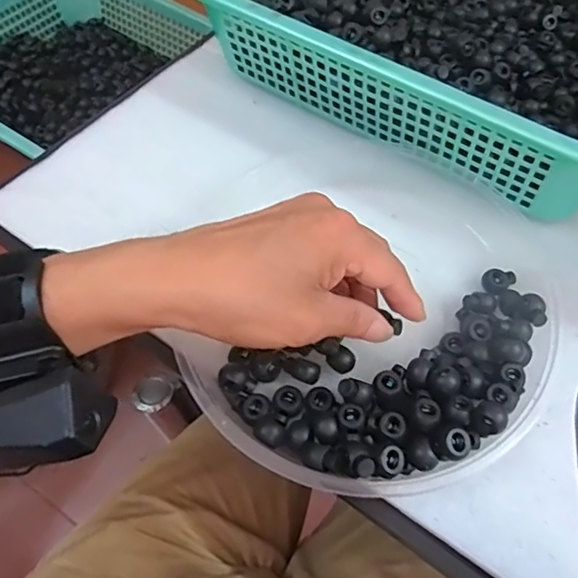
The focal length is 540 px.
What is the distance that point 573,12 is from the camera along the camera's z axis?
0.462 meters

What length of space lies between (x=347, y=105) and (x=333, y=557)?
38.1 centimetres

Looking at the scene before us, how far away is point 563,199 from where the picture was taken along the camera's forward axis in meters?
0.362

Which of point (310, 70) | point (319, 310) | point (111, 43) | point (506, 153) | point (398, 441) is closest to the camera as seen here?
point (319, 310)

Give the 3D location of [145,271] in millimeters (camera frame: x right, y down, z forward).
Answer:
(-63, -9, 248)

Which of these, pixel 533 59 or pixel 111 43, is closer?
pixel 533 59

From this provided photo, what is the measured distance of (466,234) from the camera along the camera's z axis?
379 millimetres

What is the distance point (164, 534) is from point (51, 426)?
0.845 feet

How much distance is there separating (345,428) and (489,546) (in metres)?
0.096

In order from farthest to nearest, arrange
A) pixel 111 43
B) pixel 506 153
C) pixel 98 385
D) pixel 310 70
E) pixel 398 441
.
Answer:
pixel 98 385
pixel 111 43
pixel 310 70
pixel 506 153
pixel 398 441

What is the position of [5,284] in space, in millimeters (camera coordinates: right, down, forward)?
(-120, -3, 247)

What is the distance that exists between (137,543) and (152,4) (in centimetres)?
67.0

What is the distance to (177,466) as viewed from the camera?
1.668 feet

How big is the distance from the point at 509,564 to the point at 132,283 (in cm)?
23.4

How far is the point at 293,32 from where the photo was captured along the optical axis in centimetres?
36.4

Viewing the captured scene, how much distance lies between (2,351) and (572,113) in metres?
0.412

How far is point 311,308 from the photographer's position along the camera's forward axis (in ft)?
0.867

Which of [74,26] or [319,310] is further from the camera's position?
[74,26]

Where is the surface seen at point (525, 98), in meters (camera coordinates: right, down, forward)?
(0.189, -0.152, 0.405)

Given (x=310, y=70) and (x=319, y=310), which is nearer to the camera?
(x=319, y=310)

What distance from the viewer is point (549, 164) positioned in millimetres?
322

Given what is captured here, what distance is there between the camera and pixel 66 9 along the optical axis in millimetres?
802

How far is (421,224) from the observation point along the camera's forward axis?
0.390 m
